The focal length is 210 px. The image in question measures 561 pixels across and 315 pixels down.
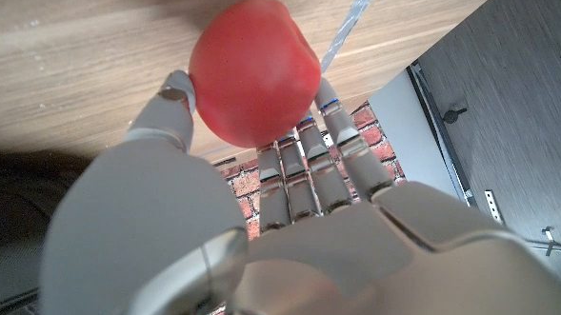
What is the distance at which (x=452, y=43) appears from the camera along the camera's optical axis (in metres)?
1.376

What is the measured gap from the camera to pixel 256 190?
2.342 ft

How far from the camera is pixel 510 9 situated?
1.090 metres

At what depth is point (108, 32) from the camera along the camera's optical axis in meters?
0.135

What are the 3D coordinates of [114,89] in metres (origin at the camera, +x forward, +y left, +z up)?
(0.182, 0.143, 0.053)

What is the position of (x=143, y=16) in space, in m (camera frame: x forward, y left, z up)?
(0.135, 0.086, 0.081)

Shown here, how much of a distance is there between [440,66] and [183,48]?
6.023 ft

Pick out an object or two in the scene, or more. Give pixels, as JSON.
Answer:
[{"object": "red ball", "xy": [253, 70]}]

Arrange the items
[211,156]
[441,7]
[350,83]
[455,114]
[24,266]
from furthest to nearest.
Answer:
[455,114] > [211,156] > [350,83] > [441,7] > [24,266]

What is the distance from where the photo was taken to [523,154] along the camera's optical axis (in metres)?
1.190

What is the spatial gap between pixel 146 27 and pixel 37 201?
0.180 metres

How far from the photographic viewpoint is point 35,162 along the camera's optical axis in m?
0.238

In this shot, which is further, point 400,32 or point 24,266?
point 400,32

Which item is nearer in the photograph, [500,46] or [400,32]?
[400,32]

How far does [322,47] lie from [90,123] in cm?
25.4

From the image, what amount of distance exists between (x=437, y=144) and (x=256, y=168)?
63.20 inches

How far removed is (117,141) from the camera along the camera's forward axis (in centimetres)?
26.5

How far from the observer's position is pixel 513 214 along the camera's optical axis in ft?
4.229
